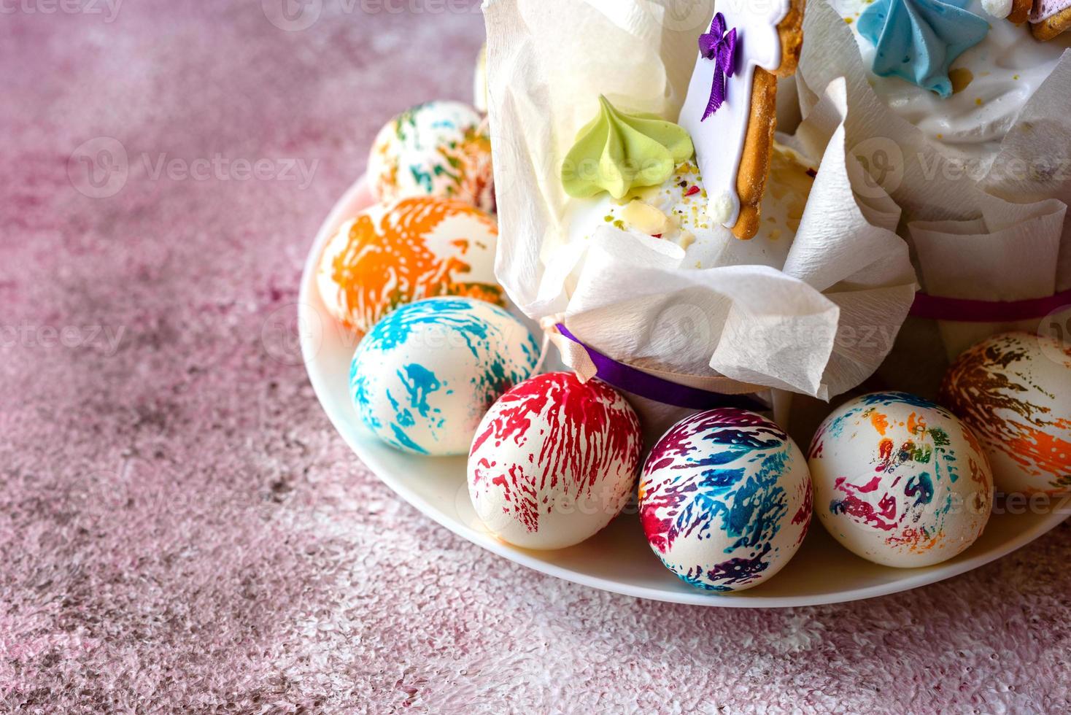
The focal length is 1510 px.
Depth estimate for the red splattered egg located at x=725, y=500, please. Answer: 40.1 centimeters.
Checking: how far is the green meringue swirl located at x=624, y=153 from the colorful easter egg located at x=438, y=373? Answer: 8.4 centimeters.
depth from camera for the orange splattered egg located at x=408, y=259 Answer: 48.3 centimeters.
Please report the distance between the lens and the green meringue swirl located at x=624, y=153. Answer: 43.2 centimeters.
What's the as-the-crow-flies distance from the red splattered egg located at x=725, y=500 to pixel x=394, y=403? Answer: 10.6 centimeters.
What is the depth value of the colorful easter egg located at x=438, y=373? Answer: 44.5 centimeters.
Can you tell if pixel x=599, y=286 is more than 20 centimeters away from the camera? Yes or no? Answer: Yes.
